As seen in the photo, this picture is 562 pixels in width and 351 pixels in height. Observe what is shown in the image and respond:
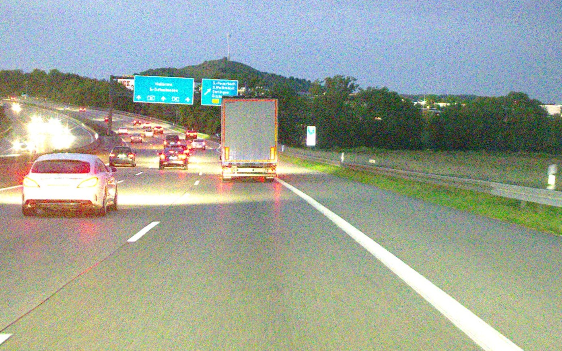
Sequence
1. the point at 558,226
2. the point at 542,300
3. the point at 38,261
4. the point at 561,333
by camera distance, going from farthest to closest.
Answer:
the point at 558,226
the point at 38,261
the point at 542,300
the point at 561,333

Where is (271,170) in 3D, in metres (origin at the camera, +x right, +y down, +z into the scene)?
(-0.42, -0.22, 61.60)

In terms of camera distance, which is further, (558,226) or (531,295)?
(558,226)

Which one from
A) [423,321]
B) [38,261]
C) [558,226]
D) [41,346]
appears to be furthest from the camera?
[558,226]

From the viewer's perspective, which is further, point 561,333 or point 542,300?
point 542,300

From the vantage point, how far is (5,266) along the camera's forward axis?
57.4 ft

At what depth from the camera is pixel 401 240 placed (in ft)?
74.8

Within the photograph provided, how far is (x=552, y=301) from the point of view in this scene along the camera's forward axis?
13.9 meters

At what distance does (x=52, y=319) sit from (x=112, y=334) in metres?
1.05

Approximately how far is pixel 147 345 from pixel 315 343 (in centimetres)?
130

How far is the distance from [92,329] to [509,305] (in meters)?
4.32

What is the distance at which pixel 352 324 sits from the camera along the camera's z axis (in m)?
12.0

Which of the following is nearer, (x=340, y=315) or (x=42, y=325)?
(x=42, y=325)

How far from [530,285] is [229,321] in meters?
4.81

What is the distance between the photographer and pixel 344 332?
11.4 metres

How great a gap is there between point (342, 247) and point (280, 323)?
917cm

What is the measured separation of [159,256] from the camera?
1926 centimetres

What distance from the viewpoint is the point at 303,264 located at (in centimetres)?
1803

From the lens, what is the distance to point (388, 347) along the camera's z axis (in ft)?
34.9

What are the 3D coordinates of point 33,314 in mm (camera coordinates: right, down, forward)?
(-2232, 1245, 12425)

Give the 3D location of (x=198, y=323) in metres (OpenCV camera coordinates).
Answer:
(-0.72, 1.28, 12.04)

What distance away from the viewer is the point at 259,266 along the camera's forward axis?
1772cm

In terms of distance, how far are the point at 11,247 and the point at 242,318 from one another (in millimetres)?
9057
